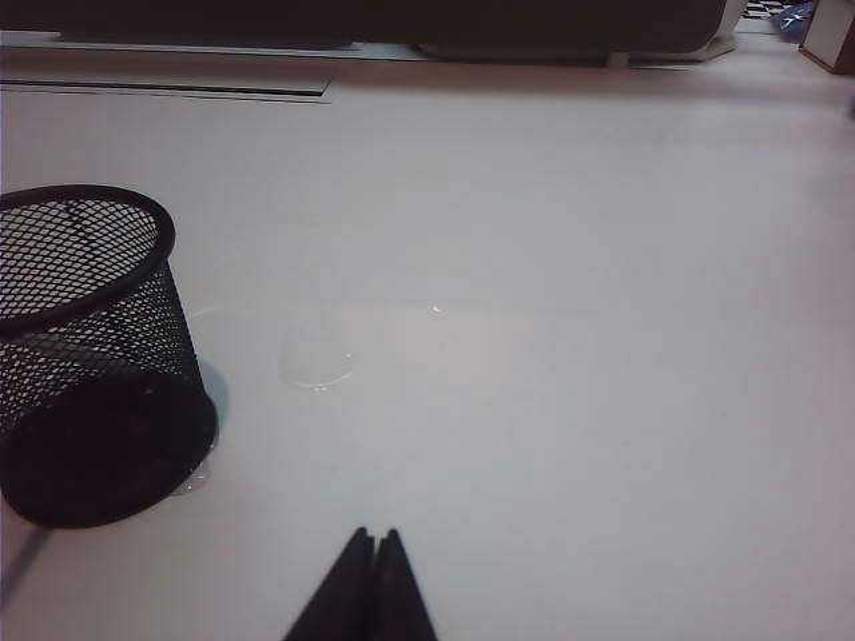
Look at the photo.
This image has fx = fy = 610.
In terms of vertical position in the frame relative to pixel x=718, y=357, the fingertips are further down.
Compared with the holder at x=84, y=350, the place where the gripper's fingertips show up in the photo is lower.
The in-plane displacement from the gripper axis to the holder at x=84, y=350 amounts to 10.8 centimetres to the left and 3.2 centimetres down.
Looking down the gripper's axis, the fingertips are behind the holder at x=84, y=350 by 10.1 centimetres.
